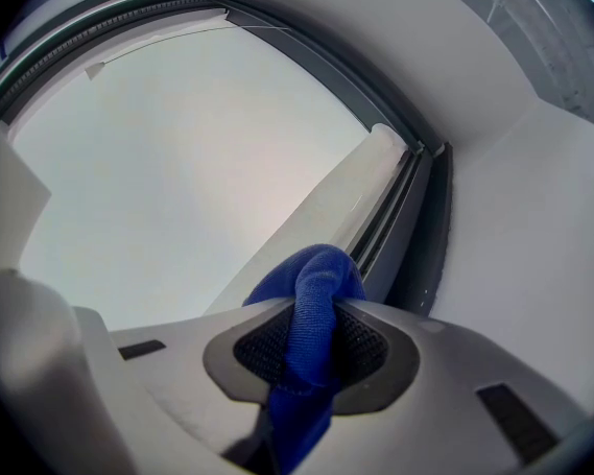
Which one's nearer, the spot at column 382, row 288 or the spot at column 335, row 309?
[A] the spot at column 382, row 288 [B] the spot at column 335, row 309
[B]

Does the cloth at column 322, row 272 lie beyond 7 cm of the camera?
[A] Yes [B] No
[A]

Check whether the distance from the camera to the spot at column 213, row 108 exceeds 12 cm.
[A] Yes [B] No
[A]

Which of the spot at column 359, row 183 and the spot at column 242, row 293 is at the greater distance from the camera?
[A] the spot at column 242, row 293 [B] the spot at column 359, row 183
[B]

Who's closer to the camera, the spot at column 311, row 269 or the spot at column 280, row 91?
[A] the spot at column 311, row 269 [B] the spot at column 280, row 91
[A]

